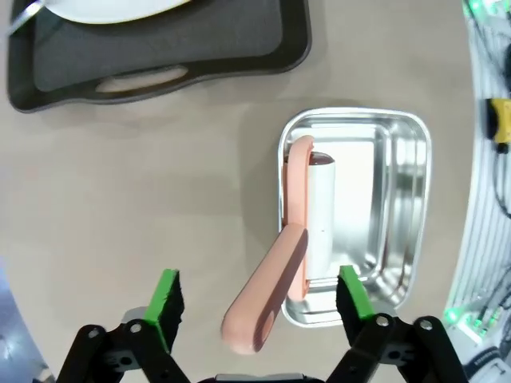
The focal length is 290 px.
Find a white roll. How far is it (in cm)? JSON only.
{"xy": [322, 167], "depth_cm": 21.1}
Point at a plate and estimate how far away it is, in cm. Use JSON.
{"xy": [81, 11], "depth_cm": 18.3}
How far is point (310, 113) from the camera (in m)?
0.194
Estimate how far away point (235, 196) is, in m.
0.263
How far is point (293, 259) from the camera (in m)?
0.173
